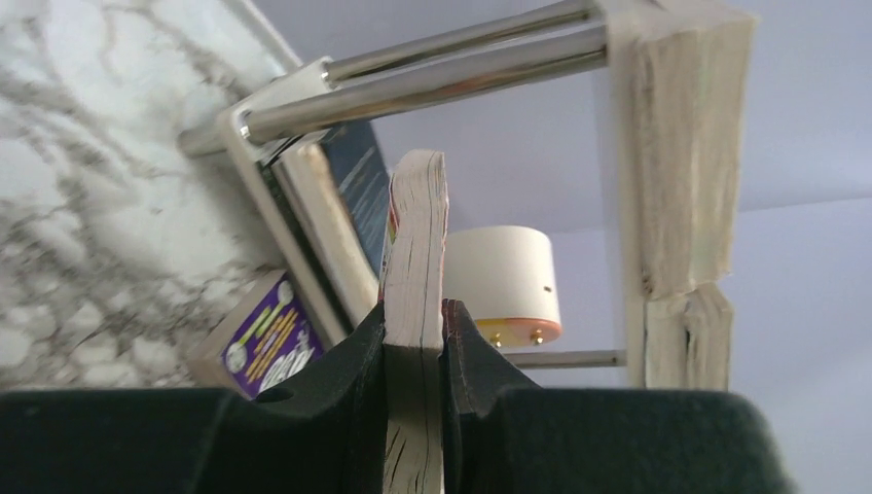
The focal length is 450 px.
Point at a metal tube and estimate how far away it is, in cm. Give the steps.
Pixel: (470, 76)
Endpoints: (248, 127), (605, 45)
Span in pixels = √((605 − 248)² + (127 − 45)²) = 366 px
Real span ≈ 26.1 cm
Distance = focal length × real span ÷ span in pixels = 450 × 26.1 ÷ 366 = 32.1 cm
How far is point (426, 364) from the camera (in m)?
0.112
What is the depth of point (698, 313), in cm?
36.1
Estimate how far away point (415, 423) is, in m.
0.118
